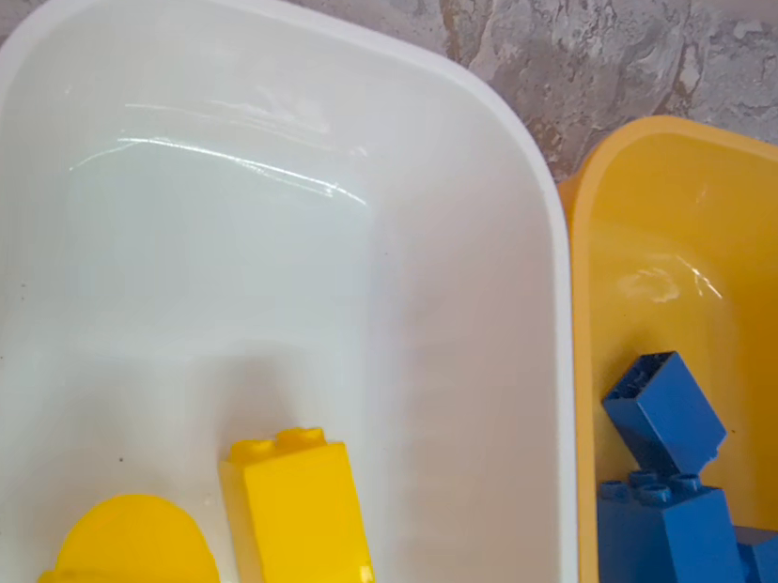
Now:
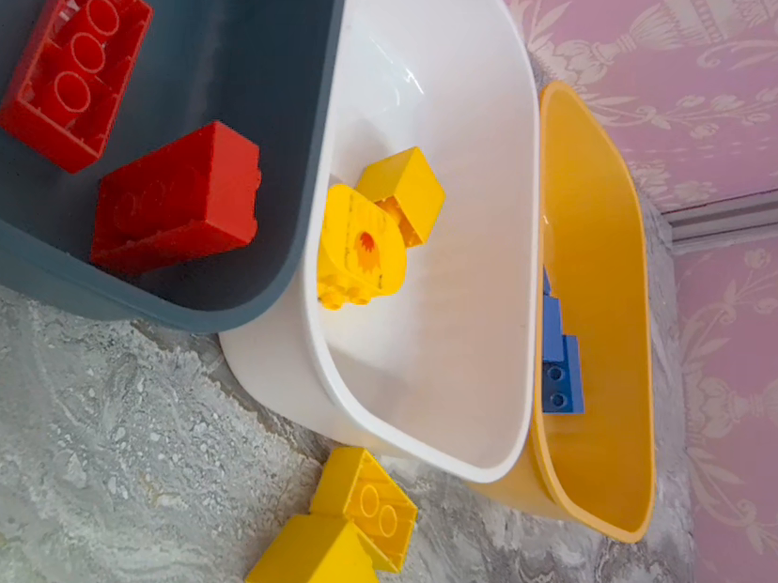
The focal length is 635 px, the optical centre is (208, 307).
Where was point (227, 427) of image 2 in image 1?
out of view
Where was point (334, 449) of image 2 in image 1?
out of view
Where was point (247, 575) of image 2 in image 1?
out of view
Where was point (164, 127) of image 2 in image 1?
out of view
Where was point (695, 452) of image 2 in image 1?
out of view
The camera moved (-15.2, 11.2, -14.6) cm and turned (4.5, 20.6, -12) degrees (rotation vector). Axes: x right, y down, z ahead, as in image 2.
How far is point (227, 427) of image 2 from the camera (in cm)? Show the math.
Same point in image 1: out of view, so can't triangulate
Estimated depth ≈ 26.6 cm
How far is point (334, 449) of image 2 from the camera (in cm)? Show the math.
Same point in image 1: out of view, so can't triangulate
Estimated depth ≈ 29.7 cm
